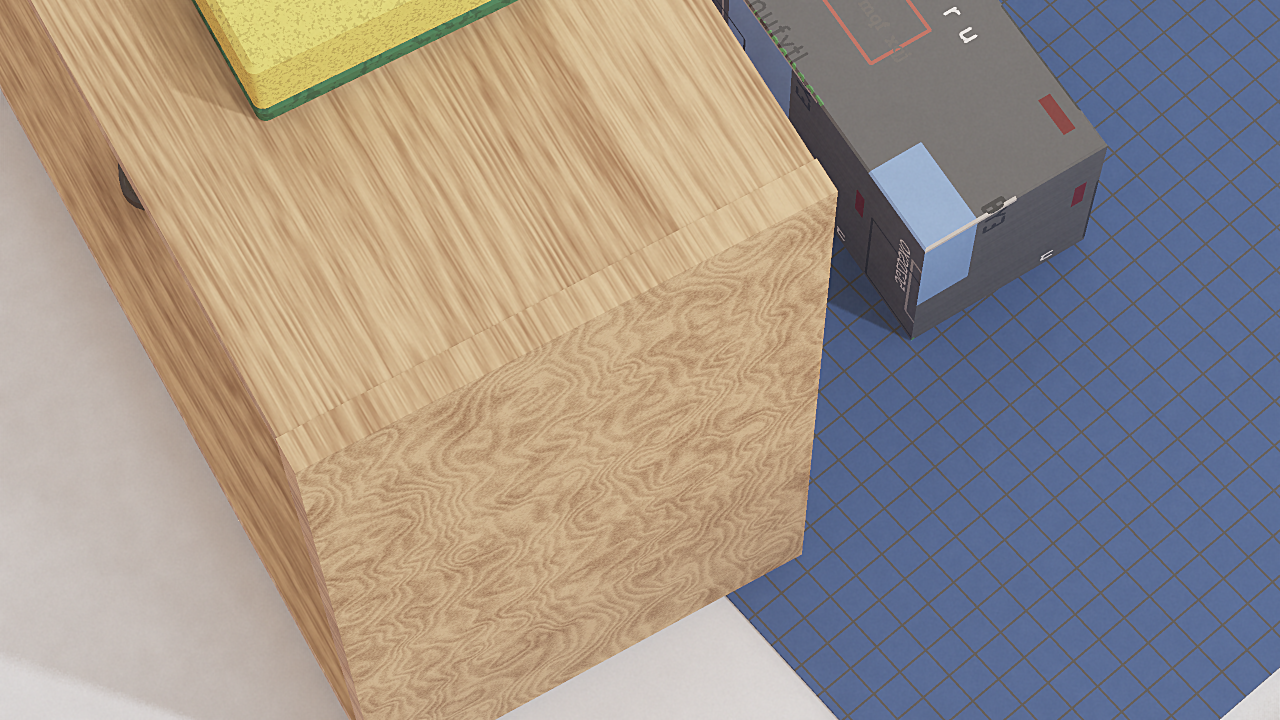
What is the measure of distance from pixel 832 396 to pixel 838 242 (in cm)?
5.6

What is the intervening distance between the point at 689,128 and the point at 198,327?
1.047 feet

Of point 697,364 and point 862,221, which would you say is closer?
point 697,364

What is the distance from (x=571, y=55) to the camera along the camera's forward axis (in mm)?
924

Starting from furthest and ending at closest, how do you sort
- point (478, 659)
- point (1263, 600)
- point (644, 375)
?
1. point (1263, 600)
2. point (478, 659)
3. point (644, 375)

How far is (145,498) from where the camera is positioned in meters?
1.18

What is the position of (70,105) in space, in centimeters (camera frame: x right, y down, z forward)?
(-19.5, -8.7, 121.9)

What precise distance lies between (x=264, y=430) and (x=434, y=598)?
178 millimetres

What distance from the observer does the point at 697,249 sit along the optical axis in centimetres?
90.2

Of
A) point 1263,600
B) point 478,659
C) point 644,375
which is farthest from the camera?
point 1263,600

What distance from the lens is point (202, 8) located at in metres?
0.92

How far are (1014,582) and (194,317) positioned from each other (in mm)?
286

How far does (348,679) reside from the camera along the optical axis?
105.3 centimetres

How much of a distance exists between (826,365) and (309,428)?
1.114 ft

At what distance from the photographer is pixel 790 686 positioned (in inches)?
45.29

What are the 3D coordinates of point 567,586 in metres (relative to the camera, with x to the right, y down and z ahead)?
(-0.022, 0.068, 1.067)

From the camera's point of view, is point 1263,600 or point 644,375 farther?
point 1263,600

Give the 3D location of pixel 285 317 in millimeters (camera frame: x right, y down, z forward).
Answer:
(-89, -11, 897)

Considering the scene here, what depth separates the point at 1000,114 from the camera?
3.755 ft

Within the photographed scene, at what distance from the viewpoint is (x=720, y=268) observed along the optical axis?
0.91 metres

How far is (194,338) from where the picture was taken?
3.890 ft
